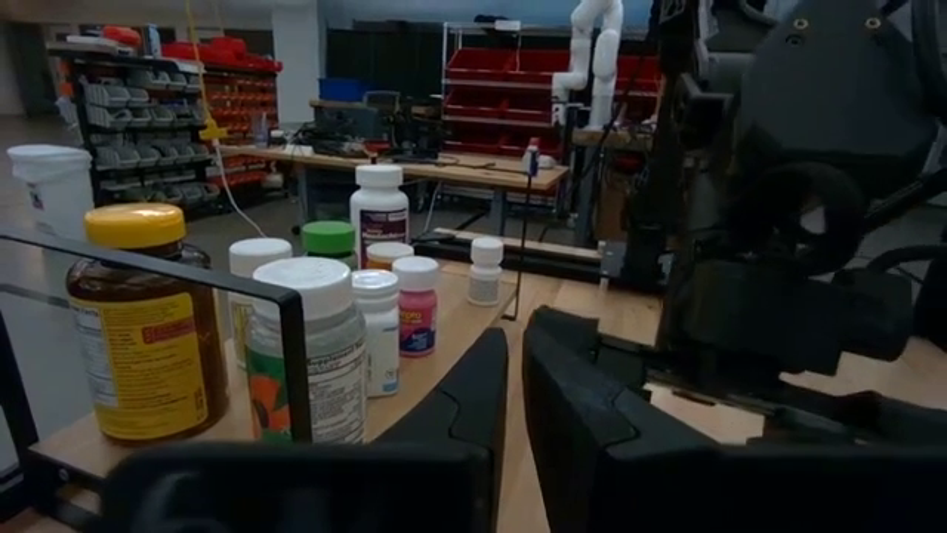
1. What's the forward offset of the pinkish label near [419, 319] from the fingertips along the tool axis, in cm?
26.9
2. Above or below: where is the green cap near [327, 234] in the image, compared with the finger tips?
above
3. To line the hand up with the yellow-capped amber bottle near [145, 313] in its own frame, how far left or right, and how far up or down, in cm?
left by 19.2, down by 5.5
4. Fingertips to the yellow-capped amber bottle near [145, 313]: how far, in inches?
9.6
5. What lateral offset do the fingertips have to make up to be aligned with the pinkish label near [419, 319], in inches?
left by 2.3
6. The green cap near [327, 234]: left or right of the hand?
left
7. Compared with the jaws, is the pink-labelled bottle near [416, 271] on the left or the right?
left
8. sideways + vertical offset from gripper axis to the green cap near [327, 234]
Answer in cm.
left by 13.4, down by 5.1
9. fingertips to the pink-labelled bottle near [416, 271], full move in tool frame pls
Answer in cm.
left by 5.9, down by 7.7, forward by 26.6
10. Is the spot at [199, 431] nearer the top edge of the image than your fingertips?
no
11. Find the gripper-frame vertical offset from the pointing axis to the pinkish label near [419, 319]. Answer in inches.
down by 4.7
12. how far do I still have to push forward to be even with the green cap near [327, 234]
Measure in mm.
285
